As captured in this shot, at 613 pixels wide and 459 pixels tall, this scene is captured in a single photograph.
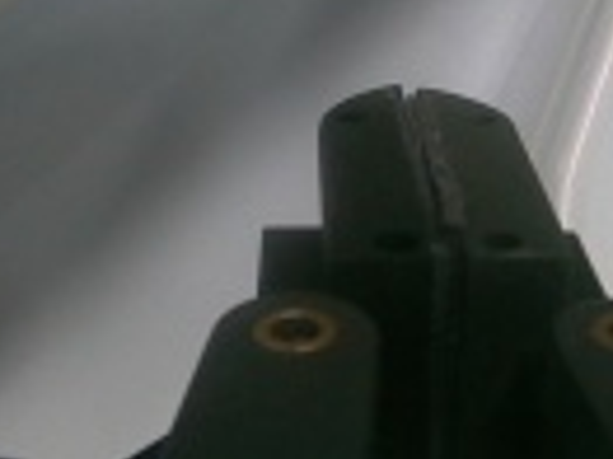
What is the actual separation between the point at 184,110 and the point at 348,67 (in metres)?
0.03

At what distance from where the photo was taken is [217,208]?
16.7 centimetres

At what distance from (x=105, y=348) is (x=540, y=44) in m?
0.10

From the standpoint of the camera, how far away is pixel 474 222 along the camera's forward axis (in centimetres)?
8.9

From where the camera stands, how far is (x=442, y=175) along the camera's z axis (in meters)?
0.10

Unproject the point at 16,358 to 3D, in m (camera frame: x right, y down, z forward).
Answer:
(-0.044, 0.019, 0.155)

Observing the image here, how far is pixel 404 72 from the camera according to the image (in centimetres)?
18.1

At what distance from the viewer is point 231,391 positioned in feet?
0.24

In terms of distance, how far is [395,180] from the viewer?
9.7 centimetres

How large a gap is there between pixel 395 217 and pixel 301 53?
0.09 m

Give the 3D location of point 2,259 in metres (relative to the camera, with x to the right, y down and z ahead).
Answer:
(-0.047, 0.005, 0.158)

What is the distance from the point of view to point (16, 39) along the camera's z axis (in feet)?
0.55

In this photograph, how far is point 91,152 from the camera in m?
0.17

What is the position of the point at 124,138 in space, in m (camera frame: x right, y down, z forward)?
(-0.030, -0.015, 0.167)

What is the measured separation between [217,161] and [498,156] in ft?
0.25

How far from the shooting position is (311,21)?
0.18 m
